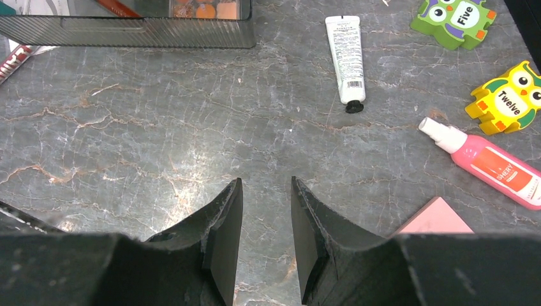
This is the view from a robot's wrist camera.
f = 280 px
[INFO] the white tube width across: 2.9cm
[INFO] 3D distance between the pink spray at pixel column 491, row 162 and the bare worktop at pixel column 159, row 127: 32.7cm
[INFO] distance from camera to the bare worktop: 30.2cm
